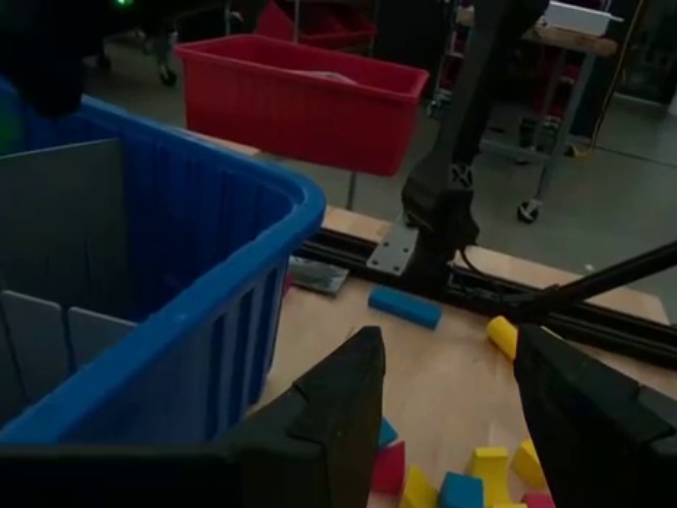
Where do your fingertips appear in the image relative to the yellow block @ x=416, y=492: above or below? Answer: Above.
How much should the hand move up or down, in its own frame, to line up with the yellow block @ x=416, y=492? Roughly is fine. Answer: Down by 24 centimetres.
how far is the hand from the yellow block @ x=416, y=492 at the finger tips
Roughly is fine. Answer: ~30 centimetres.
